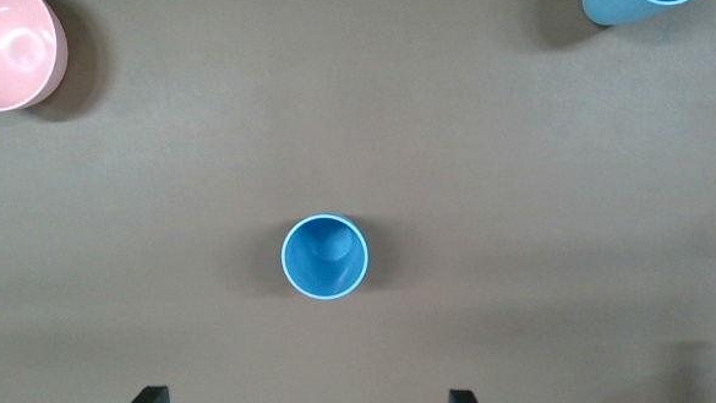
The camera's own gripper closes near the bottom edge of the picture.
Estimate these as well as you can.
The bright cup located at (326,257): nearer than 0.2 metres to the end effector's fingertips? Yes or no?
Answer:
no
